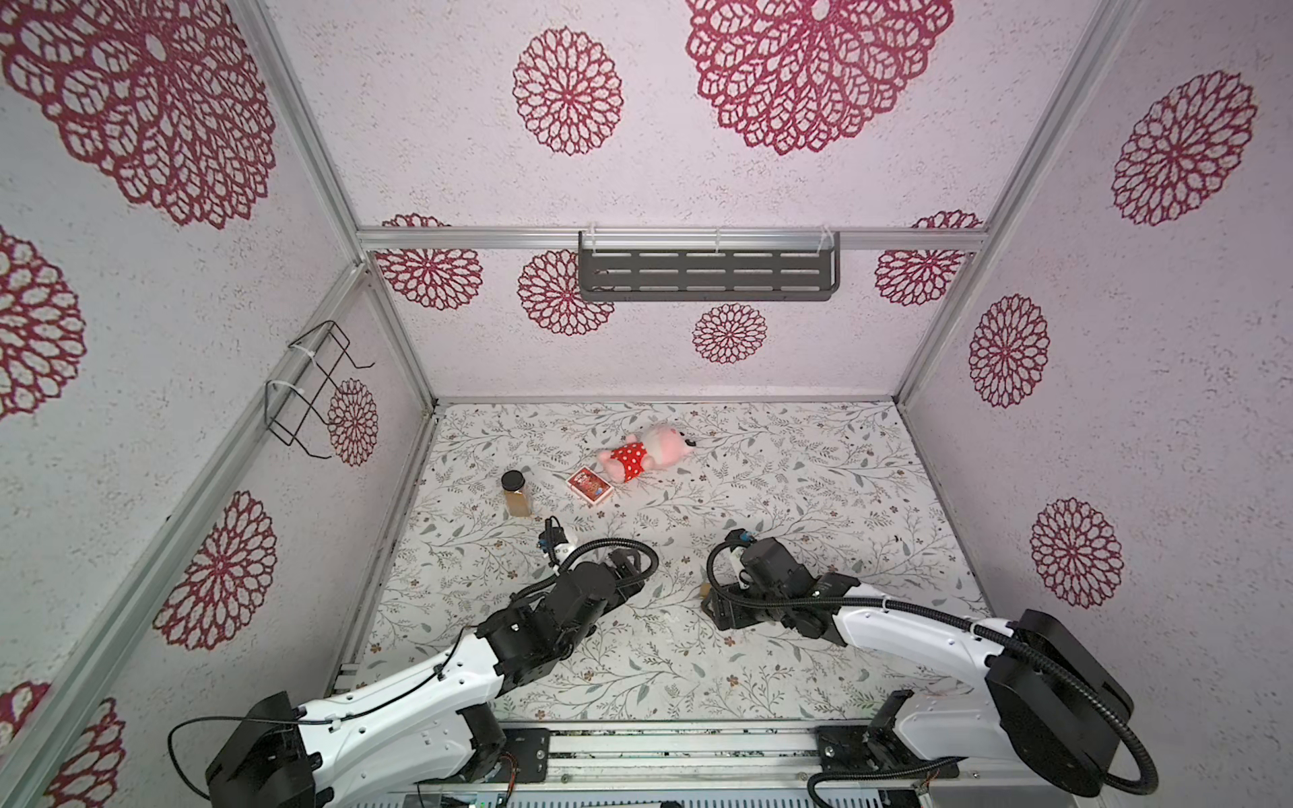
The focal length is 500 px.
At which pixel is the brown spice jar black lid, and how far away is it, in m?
(516, 499), 0.974 m
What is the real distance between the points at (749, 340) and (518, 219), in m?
0.561
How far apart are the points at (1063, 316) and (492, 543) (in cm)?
107.4
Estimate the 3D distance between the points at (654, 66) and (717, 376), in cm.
65.7
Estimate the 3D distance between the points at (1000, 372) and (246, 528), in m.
1.293
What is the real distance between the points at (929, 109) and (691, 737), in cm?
106.5
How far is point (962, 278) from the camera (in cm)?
101.7
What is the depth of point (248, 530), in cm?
71.3
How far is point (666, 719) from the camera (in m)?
0.790
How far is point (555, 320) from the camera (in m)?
1.112
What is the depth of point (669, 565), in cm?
95.6
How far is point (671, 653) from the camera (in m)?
0.854
